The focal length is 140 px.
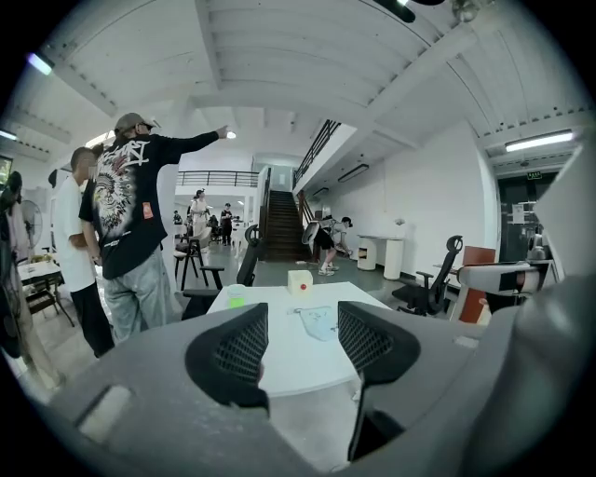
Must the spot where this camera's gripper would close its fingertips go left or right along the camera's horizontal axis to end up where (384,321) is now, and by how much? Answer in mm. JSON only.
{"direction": "right", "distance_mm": 33}

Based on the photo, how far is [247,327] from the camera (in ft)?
0.22

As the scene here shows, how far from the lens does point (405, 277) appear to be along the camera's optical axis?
2236 mm

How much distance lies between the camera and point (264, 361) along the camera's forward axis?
293 mm

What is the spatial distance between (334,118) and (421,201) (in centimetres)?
198.0

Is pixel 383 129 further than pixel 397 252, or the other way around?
pixel 397 252

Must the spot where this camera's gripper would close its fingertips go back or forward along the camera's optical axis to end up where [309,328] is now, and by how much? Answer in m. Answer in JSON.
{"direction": "forward", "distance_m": 0.314}

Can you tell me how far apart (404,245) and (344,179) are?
93.27 inches

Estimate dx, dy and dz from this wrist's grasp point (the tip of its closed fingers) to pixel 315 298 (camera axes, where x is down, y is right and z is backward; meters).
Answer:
(0.283, 0.069, -0.580)

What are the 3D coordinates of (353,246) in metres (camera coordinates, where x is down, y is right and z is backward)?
(0.362, 1.563, -3.977)

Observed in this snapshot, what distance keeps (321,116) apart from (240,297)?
2207 mm

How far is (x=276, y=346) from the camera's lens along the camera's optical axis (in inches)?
14.08

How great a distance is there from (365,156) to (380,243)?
2077mm

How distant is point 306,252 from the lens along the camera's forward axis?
3788 mm

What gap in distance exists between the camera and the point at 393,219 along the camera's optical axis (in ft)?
8.61

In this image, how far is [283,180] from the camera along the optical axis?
4.93 metres

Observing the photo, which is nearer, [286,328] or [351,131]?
[286,328]

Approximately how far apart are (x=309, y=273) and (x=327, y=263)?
6.309 feet

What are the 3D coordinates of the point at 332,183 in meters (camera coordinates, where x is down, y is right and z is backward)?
(-1.841, 1.190, -4.899)

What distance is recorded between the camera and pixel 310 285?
28.63 inches

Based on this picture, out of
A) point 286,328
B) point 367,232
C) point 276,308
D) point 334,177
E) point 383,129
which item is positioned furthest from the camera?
point 334,177

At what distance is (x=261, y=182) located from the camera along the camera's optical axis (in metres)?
3.18

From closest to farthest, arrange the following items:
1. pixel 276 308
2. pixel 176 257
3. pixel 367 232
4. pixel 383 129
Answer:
pixel 276 308 → pixel 176 257 → pixel 383 129 → pixel 367 232

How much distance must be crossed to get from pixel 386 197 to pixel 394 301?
2.23 metres

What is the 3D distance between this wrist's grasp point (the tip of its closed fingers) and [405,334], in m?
0.08

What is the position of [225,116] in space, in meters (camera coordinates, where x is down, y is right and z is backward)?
(-3.133, -1.988, -2.822)

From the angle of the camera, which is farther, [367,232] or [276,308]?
[367,232]
